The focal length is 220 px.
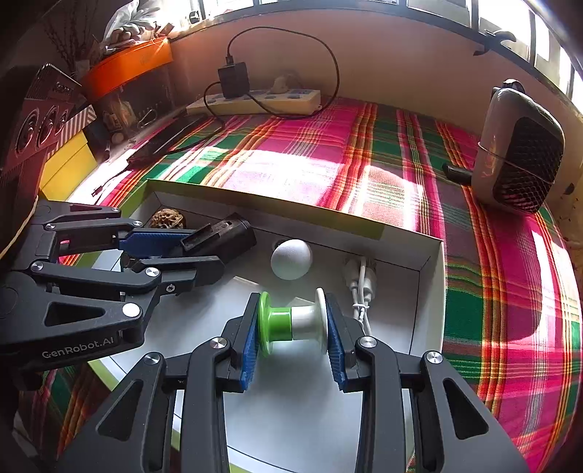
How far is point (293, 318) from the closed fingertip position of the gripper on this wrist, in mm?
30

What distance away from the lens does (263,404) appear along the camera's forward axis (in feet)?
0.32

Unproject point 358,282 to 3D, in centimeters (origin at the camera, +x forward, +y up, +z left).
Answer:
(12.3, -2.2, -3.9)

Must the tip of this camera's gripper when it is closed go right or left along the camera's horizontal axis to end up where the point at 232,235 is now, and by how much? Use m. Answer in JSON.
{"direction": "left", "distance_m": 0.038}

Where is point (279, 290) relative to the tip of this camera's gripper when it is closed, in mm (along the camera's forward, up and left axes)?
(8, 8, 7)

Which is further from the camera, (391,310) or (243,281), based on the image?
(243,281)

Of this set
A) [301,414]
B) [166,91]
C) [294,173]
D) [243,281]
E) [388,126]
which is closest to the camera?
[301,414]

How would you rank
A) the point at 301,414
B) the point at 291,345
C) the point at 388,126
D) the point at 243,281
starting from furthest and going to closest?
the point at 388,126
the point at 243,281
the point at 291,345
the point at 301,414

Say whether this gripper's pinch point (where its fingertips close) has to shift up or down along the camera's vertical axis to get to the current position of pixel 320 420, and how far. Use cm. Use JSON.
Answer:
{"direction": "down", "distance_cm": 5.5}

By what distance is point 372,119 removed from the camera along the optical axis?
11.60 inches

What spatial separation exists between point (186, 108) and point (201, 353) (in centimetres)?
46.1

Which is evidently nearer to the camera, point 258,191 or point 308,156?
point 258,191

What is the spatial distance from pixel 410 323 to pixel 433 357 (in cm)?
5.8

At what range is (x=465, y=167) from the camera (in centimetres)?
21.6

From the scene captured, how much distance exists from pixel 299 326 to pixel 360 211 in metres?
0.11

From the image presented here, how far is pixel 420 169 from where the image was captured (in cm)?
20.8

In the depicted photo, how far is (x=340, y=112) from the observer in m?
0.31

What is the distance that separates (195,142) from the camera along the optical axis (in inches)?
11.01

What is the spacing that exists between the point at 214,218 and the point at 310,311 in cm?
11.8

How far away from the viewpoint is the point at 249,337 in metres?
0.08

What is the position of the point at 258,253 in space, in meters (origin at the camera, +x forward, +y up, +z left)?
(0.155, -0.006, 0.022)

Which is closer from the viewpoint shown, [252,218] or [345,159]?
[252,218]

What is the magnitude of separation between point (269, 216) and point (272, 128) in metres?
0.19

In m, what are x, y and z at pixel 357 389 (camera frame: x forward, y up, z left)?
(0.064, -0.051, -0.024)

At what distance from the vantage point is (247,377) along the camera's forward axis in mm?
71

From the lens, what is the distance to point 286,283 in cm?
14.0

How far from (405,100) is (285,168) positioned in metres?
0.32
